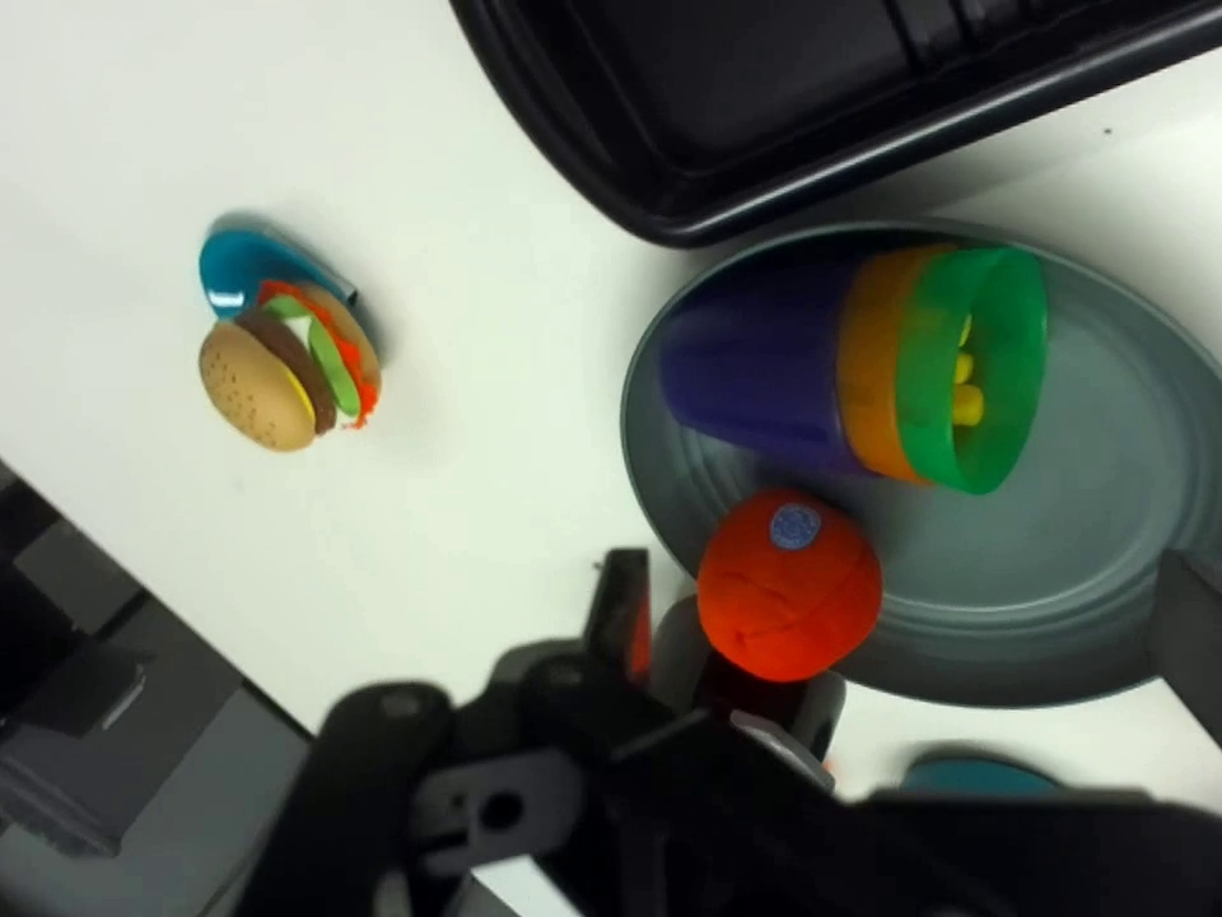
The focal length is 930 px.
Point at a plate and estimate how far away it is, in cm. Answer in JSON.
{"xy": [1133, 447], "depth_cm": 34.5}
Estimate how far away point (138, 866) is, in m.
2.83
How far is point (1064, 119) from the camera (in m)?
0.29
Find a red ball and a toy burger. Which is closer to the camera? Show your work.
Red ball: at (789, 587), depth ~ 38.5 cm
Toy burger: at (281, 371), depth ~ 42.8 cm
Comparison: 38.5 < 42.8
Closer to the camera: red ball
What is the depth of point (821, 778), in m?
0.44
